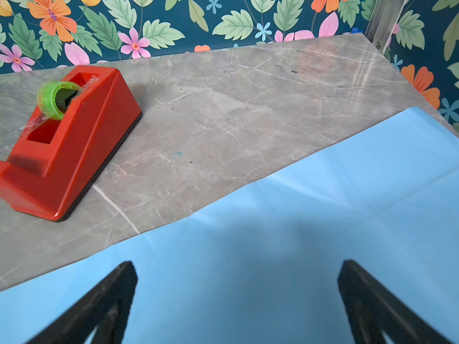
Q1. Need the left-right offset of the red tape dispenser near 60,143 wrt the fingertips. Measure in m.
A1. Left by 0.158 m.

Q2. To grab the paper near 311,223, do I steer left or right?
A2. Right.

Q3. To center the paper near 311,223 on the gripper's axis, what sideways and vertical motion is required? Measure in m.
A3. Right by 0.067 m / down by 0.046 m.

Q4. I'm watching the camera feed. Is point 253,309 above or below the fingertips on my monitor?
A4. Below.

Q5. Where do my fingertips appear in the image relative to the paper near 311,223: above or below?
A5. Below.

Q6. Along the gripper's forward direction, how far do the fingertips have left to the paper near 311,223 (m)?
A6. 0.073 m.

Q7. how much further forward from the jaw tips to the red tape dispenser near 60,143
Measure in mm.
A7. 111 mm.

